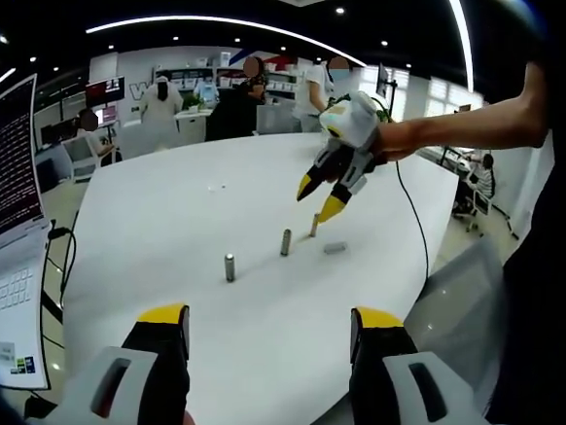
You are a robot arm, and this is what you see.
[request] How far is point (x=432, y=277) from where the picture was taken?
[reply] 0.358 m
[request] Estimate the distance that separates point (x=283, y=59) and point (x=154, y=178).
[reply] 6.611 m
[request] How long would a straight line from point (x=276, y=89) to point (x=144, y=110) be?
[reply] 4.351 m
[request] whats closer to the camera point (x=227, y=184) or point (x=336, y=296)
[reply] Point (x=336, y=296)
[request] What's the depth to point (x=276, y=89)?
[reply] 5.192 m
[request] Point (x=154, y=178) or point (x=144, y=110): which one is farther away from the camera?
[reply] Point (x=144, y=110)
